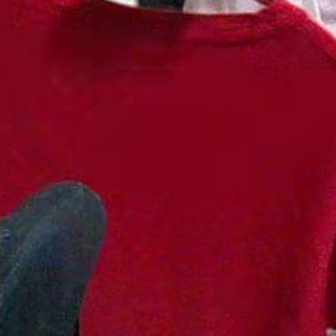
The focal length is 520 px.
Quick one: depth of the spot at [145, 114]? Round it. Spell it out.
thirty-five centimetres
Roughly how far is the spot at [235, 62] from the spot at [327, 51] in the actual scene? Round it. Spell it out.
six centimetres
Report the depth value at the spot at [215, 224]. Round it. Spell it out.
thirty-nine centimetres
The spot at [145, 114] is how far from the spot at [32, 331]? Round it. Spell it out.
twenty-eight centimetres
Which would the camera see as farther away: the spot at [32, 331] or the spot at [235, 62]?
the spot at [235, 62]
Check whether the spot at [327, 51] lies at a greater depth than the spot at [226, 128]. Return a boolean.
false
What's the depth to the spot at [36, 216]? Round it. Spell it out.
eight centimetres
